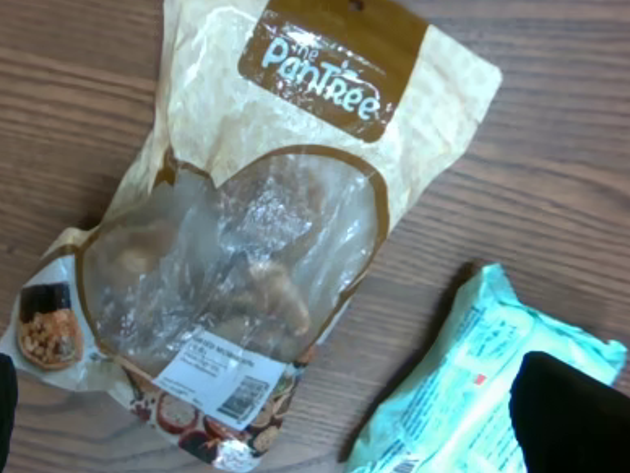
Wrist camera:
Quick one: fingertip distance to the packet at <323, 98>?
15.1 centimeters
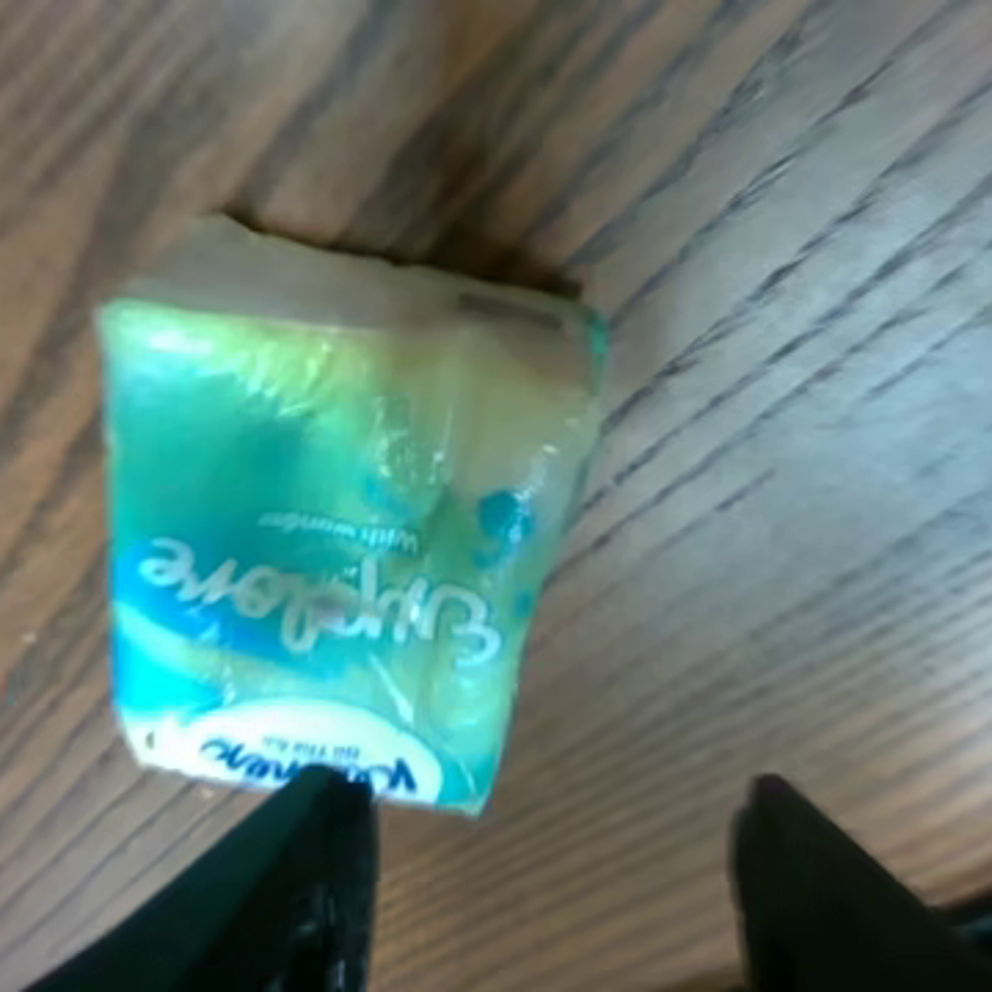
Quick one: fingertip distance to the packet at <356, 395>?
4.8 centimeters
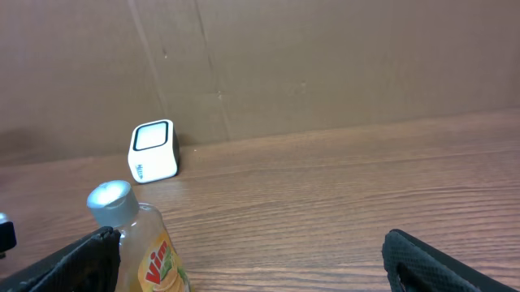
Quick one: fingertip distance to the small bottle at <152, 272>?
15.9 centimeters
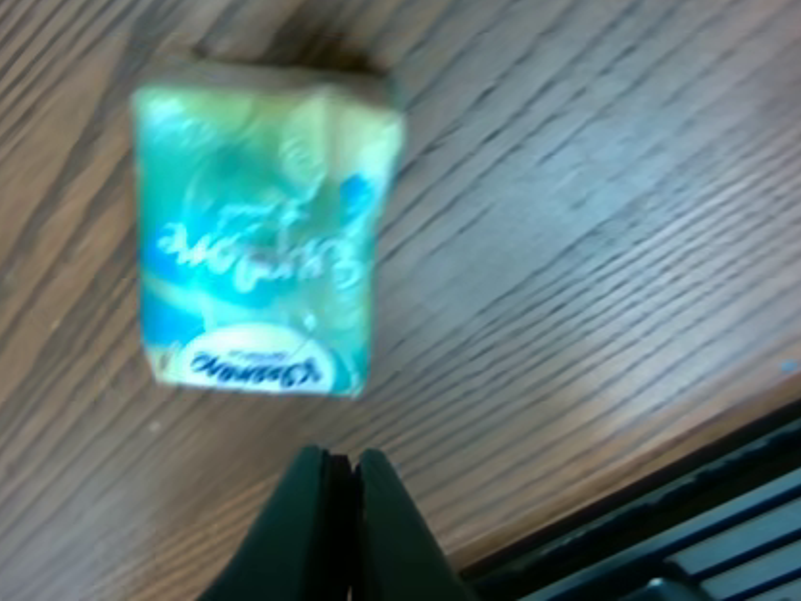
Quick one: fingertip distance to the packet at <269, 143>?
6.0 centimeters
